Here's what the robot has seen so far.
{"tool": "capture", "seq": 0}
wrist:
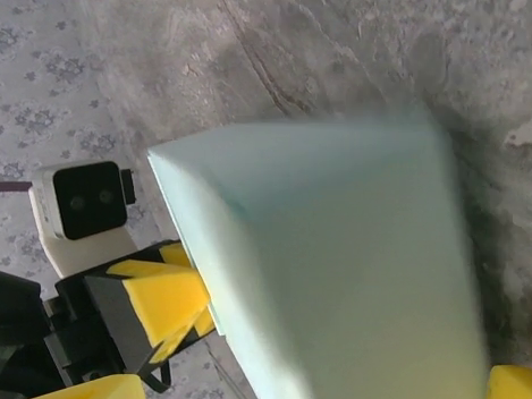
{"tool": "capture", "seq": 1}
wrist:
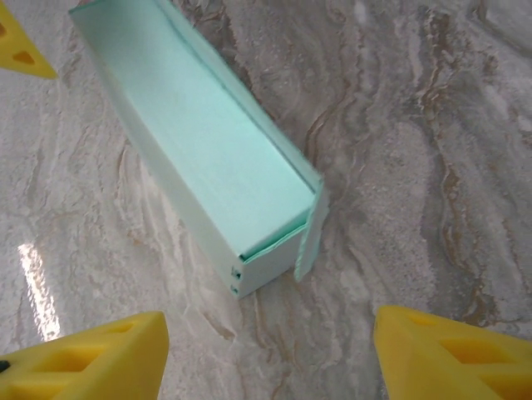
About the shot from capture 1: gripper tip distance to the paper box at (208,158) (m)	0.069
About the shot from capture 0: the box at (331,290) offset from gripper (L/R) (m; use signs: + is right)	0.003
